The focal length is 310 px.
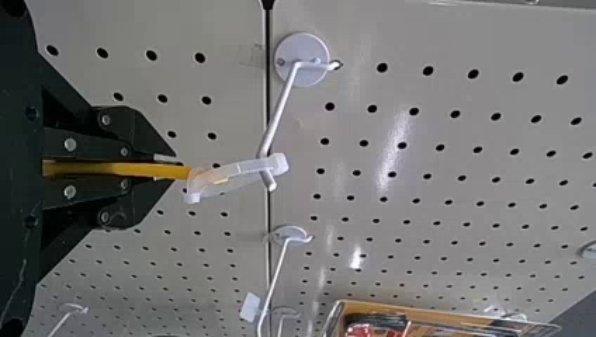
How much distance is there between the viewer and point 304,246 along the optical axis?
31.0 centimetres

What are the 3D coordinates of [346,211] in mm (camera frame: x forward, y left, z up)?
(275, -43, -40)

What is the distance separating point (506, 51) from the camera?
0.180 m

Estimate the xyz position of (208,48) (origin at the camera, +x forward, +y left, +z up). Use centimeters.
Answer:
(18.0, 5.3, 7.1)

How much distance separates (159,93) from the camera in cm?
19.9

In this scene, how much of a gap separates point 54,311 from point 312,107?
46.5 centimetres

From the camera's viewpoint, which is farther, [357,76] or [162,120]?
[162,120]

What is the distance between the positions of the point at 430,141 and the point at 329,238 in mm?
136

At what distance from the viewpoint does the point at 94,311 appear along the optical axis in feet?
1.345

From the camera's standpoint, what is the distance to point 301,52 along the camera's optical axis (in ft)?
0.582

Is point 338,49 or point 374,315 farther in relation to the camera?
point 374,315

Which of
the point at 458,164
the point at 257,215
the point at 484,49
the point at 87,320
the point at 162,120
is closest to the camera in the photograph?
the point at 484,49

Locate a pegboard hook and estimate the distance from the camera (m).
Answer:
(277, 117), 0.139 m

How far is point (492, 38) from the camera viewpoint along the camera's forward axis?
17.6 centimetres

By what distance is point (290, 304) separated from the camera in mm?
398

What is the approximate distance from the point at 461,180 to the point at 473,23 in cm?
12.7

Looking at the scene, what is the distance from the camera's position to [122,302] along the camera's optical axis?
0.394 metres

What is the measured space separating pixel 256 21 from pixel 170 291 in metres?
0.338
